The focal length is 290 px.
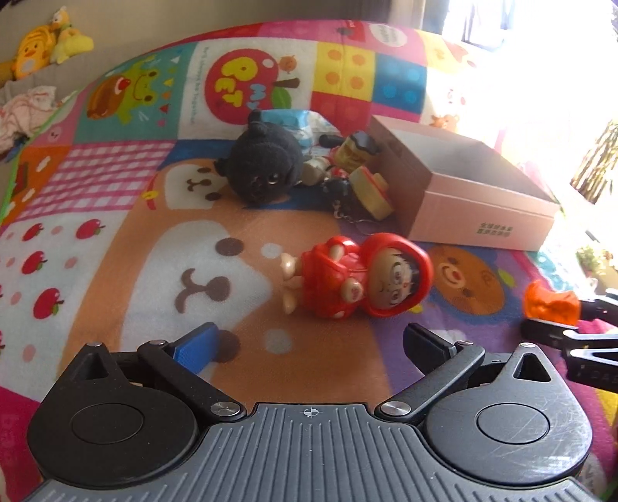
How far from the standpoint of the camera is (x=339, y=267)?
5.94 inches

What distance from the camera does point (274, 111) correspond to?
0.30m

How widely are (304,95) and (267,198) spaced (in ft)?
0.80

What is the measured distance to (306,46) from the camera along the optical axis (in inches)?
14.71

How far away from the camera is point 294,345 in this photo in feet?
0.53

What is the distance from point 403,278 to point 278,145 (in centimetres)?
15.9

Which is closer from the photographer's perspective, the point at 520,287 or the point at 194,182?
the point at 520,287

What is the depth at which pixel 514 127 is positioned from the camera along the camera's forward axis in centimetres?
47.0

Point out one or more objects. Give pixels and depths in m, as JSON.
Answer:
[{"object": "red hooded doll", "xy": [347, 281], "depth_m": 0.148}, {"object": "orange translucent plastic shell", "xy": [552, 309], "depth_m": 0.173}, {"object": "open pink cardboard box", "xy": [482, 228], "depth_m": 0.245}, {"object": "black plush toy", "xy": [262, 165], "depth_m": 0.228}]

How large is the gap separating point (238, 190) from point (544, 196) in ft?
1.14

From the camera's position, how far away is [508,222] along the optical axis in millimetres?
241

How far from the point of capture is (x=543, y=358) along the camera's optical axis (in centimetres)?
7.0

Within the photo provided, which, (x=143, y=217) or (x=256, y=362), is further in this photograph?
(x=143, y=217)

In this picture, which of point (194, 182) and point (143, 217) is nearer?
point (143, 217)

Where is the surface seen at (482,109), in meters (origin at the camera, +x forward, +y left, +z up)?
(0.446, -0.345, 0.292)

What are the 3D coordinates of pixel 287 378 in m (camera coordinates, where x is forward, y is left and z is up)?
(0.144, 0.012, -0.065)

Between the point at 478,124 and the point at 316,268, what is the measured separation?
1.721 feet

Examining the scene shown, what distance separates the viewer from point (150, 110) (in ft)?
1.16
